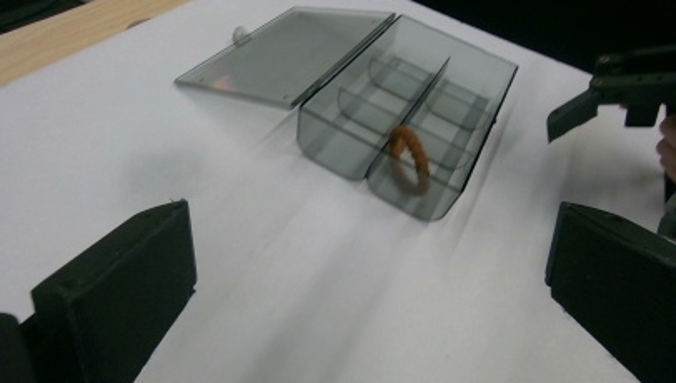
How much farther the spot at (462, 44) is than the spot at (257, 365) from the camera: 15.1cm.
How much farther the spot at (134, 35) is than the spot at (533, 247) from the camera: 7.2cm.
Checking the spot at (305, 212) against the spot at (12, 37), the one with less depth is the spot at (305, 212).
From the viewpoint of this photo, the spot at (565, 177) is 31.5cm away.
distance from the spot at (134, 35) to the spot at (305, 212) is roughly 24.8cm
The spot at (12, 37) lies at a distance from the spot at (257, 365) of about 39.1cm.
